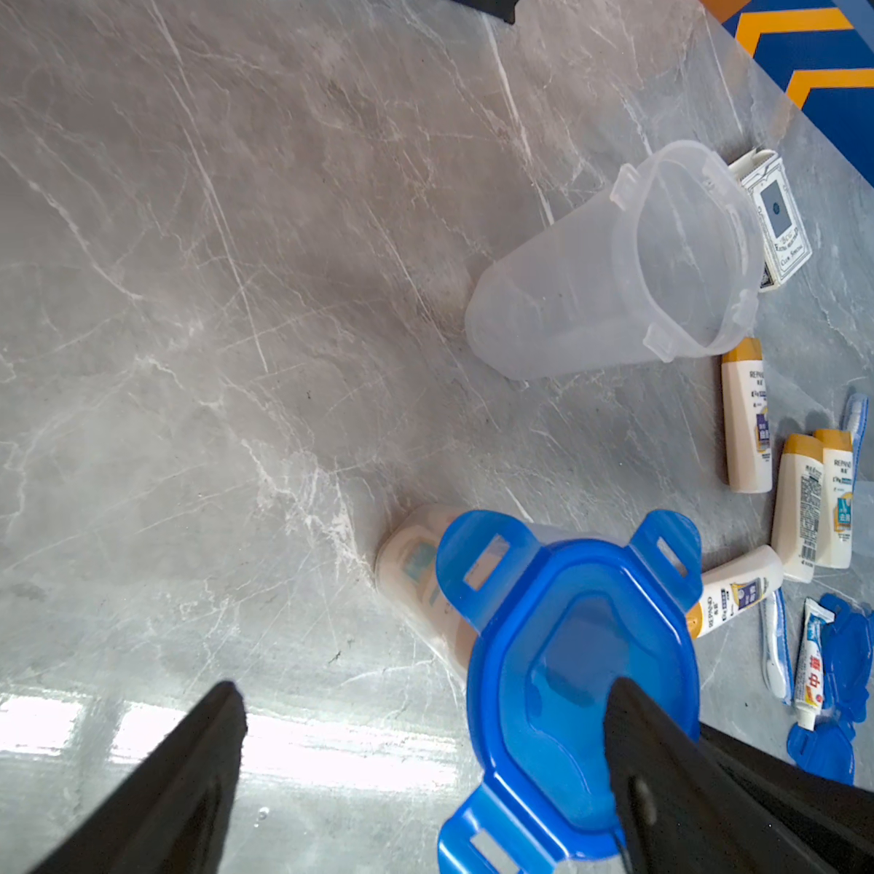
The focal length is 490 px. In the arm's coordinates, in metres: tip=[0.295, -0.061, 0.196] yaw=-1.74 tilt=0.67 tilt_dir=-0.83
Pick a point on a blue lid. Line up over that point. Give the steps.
Blue lid: at (576, 608)
Where the gripper would land: (276, 546)
Error right in the picture ~ 0.071 m
Error up in the picture ~ 0.000 m
Picture right, in the arm's axes = (cos(yaw), sin(yaw)) = (cos(-1.74), sin(-1.74)) = (-0.168, -0.986)
Picture up, in the arm's axes = (-sin(yaw), cos(yaw)) = (0.986, -0.168)
Move = error right * picture right + error up * picture up = 0.071 * (-0.168, -0.986) + 0.000 * (0.986, -0.168) = (-0.012, -0.070) m
Target = tip + move = (0.295, -0.061) + (-0.012, -0.070) = (0.283, -0.131) m
Distance to move = sqrt((-0.012)**2 + (-0.070)**2) = 0.071 m
Lined up to begin with (within 0.02 m)? 0.071 >= 0.02, so no
